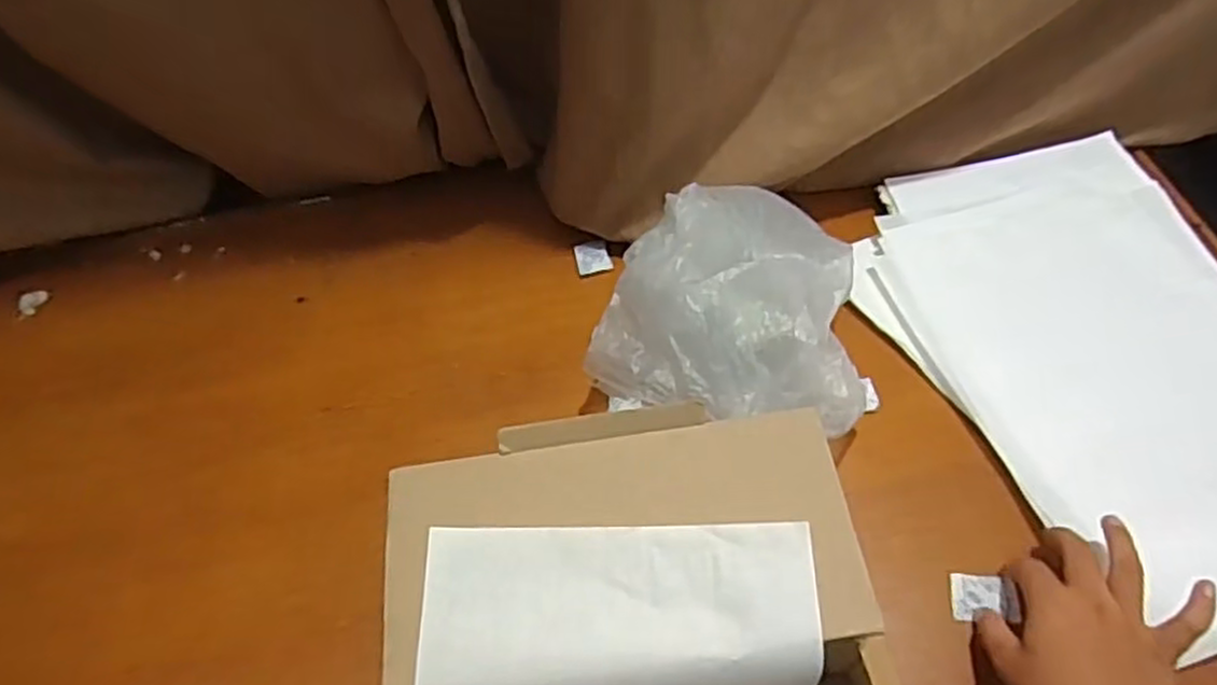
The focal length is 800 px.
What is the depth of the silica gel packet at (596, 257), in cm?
69.8
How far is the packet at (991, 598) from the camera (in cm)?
52.1
